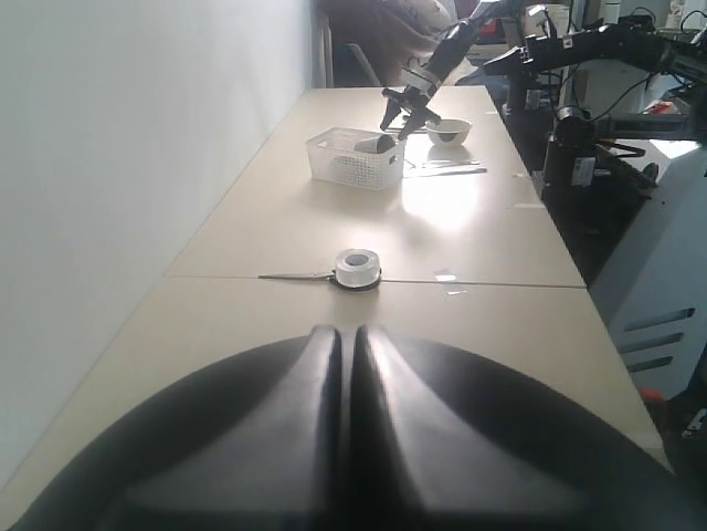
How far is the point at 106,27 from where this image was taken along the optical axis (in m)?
0.668

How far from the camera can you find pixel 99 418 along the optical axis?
1.972 feet

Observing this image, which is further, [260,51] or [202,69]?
[260,51]

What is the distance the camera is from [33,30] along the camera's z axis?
542 mm

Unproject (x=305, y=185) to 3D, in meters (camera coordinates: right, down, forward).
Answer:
(-0.098, -0.120, 1.153)

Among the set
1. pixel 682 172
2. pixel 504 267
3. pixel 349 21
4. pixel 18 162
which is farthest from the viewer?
pixel 349 21

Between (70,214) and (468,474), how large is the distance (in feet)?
2.121

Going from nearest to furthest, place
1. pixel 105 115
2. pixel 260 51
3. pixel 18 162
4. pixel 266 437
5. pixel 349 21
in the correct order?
pixel 266 437
pixel 18 162
pixel 105 115
pixel 260 51
pixel 349 21

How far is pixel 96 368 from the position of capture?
67.4 cm

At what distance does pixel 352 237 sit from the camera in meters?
0.935

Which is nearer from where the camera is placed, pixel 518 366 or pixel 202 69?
pixel 518 366

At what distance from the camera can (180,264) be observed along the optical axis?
884 mm

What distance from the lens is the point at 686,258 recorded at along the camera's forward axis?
1.062 m

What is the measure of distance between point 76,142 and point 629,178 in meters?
0.911

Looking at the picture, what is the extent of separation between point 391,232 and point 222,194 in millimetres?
370

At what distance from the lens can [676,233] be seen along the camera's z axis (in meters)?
1.036

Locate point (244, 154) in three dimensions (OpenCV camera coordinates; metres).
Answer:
(-0.239, -0.196, 1.220)

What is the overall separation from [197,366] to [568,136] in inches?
27.96

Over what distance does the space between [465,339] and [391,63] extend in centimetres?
161.7

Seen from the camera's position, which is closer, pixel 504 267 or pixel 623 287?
pixel 504 267

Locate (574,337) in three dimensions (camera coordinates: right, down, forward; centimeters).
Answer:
(27.4, 11.8, 67.3)

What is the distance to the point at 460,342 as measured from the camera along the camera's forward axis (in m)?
0.678

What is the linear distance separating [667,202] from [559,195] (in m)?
0.211
